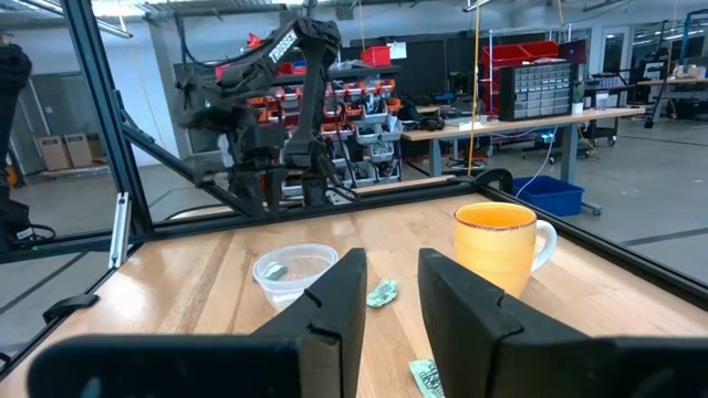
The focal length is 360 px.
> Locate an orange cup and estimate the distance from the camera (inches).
(495,243), 14.5 in
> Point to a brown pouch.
I don't see a brown pouch.
